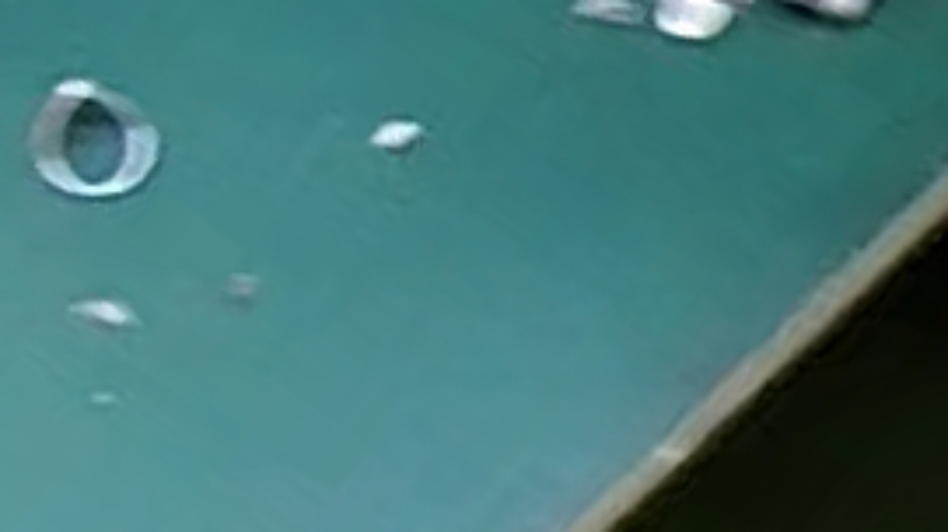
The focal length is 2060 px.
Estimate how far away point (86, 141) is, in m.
0.469
